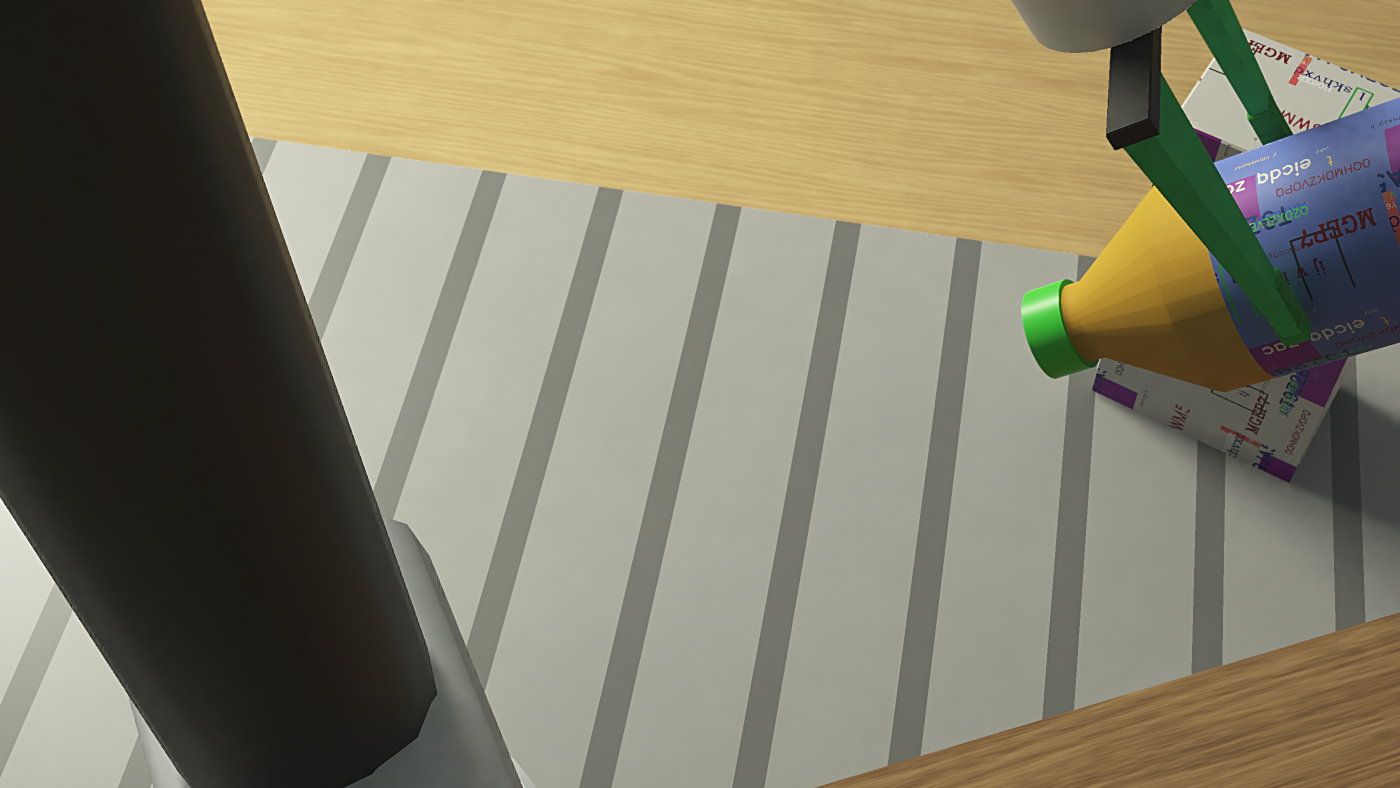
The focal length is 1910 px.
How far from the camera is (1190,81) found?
183.3 cm

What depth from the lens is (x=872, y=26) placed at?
1873 millimetres

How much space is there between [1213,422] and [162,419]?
20.83 inches

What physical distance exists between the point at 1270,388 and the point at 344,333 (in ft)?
1.284

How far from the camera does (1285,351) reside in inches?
22.22

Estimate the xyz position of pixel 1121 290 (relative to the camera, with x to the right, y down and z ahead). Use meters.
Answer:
(0.129, -0.032, 0.584)

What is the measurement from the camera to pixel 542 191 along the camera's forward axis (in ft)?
2.919

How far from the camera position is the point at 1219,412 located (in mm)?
789

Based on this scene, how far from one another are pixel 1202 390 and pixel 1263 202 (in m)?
0.241

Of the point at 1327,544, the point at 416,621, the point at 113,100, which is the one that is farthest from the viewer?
the point at 1327,544

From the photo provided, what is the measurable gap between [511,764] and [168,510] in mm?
202

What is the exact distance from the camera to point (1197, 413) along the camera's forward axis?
0.797 m

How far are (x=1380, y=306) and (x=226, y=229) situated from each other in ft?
1.112

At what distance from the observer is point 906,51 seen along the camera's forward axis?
6.076 feet

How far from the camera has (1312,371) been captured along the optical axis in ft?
2.439

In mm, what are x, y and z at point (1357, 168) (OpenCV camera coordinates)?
(186, -64, 540)

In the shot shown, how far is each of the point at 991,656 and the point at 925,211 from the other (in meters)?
1.021

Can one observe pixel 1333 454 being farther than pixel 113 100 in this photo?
Yes

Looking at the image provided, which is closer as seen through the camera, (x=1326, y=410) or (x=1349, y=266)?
(x=1349, y=266)

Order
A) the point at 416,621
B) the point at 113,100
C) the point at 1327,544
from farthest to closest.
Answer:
the point at 1327,544
the point at 416,621
the point at 113,100

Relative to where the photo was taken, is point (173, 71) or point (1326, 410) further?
point (1326, 410)

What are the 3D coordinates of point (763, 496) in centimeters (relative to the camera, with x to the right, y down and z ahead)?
(2.6, 4.2, 78.9)

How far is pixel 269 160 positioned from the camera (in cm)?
89.9
